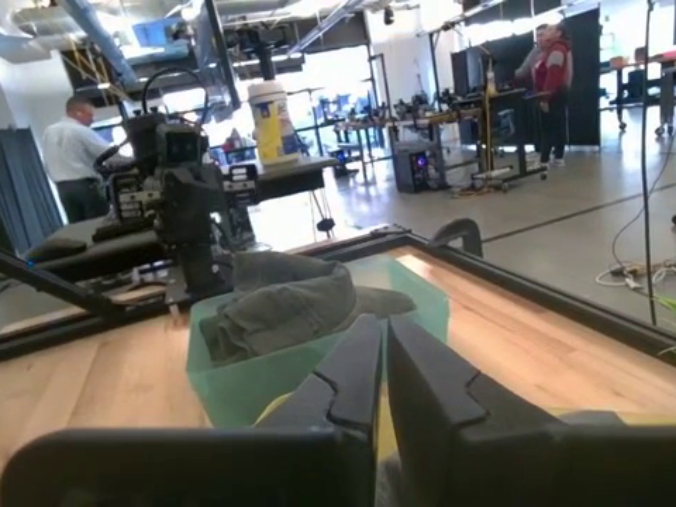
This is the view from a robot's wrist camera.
[request] Now determine: the spot at x=364, y=106 or the spot at x=71, y=386, which is farther from the camera?
A) the spot at x=71, y=386 B) the spot at x=364, y=106
[reply] B
[request] How far away from the viewer does the spot at x=52, y=326 sit?
A) 144.2 cm B) 72.1 cm
[reply] B
[request] From the camera's point of view, is the spot at x=597, y=31 or the spot at x=333, y=306 farther away?
A) the spot at x=597, y=31 B) the spot at x=333, y=306
[reply] A
[request] What distance is the spot at x=671, y=407 from the camera at?
A) 18.4 cm B) 9.9 cm C) 5.3 cm D) 34.4 cm
[reply] D
[request] Compute the depth of the spot at x=541, y=88 in camera coordinates.
A) 824.6 cm B) 1547.5 cm C) 439.4 cm D) 234.2 cm
[reply] C
